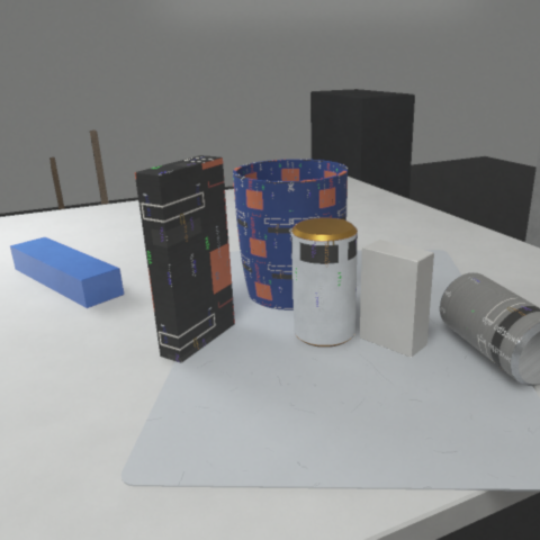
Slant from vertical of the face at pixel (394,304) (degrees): 0
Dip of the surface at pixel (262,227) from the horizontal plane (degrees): 89
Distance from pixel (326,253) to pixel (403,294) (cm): 8.3
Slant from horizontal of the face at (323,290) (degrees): 90
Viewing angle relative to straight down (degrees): 68
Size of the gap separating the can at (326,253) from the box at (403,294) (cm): 0.5
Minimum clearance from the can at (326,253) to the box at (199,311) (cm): 7.0
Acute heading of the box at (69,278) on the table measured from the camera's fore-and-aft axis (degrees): 45
